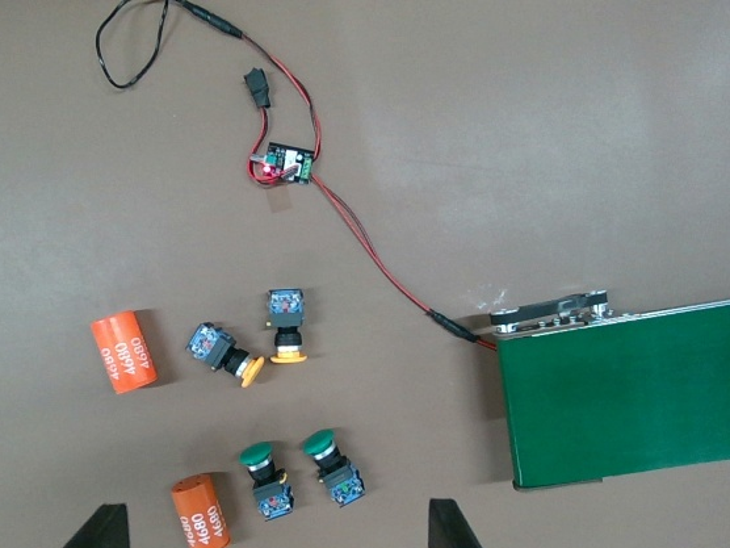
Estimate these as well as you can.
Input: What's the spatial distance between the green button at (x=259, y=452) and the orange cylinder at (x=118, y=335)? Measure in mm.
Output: 193 mm.
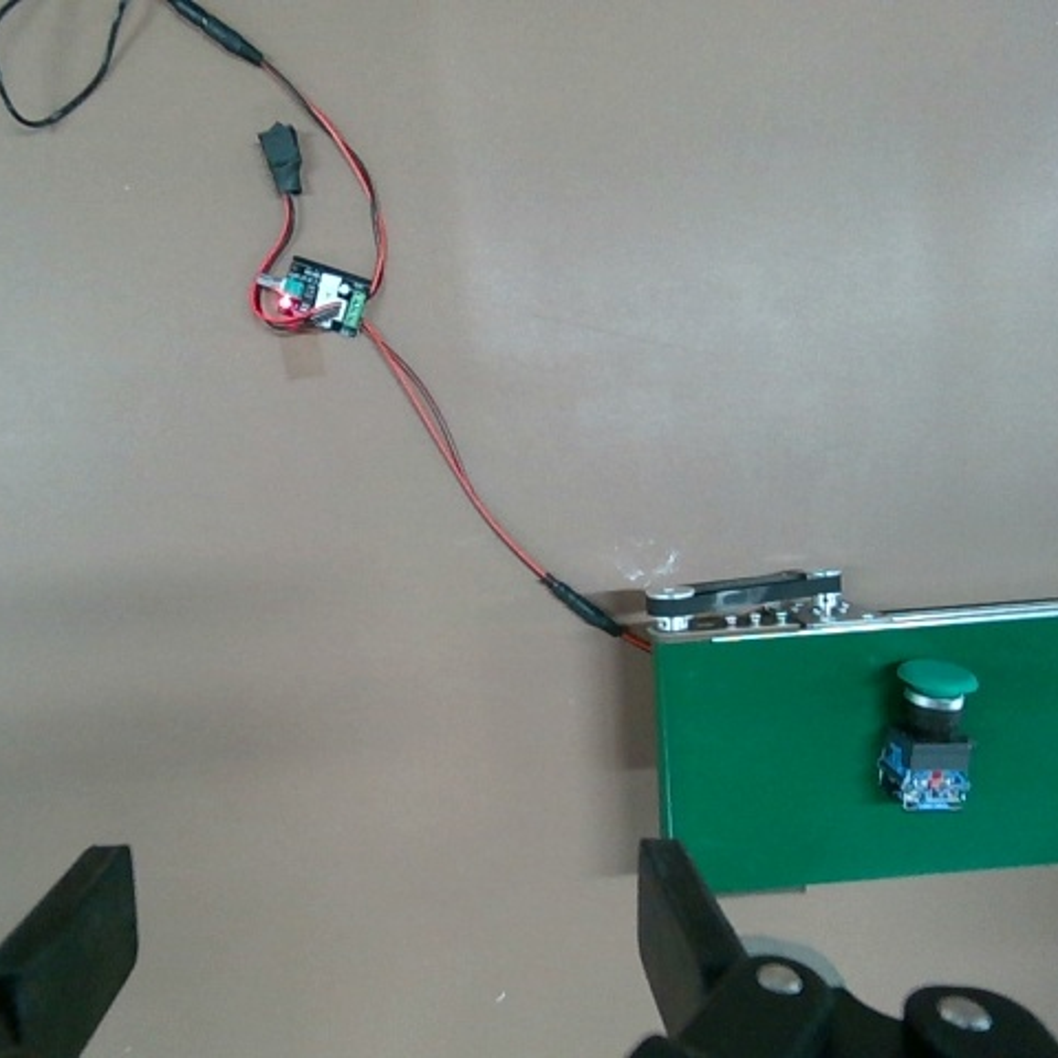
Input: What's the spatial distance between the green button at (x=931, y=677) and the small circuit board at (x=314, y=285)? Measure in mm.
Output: 412 mm.
